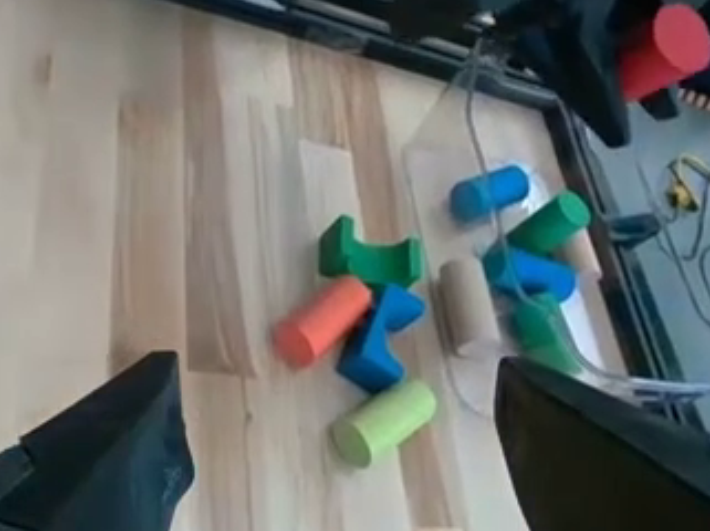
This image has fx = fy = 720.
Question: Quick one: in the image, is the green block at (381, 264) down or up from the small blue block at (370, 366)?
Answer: Up

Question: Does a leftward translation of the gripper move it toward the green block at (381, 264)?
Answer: No

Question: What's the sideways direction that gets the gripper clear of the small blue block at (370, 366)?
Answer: Left

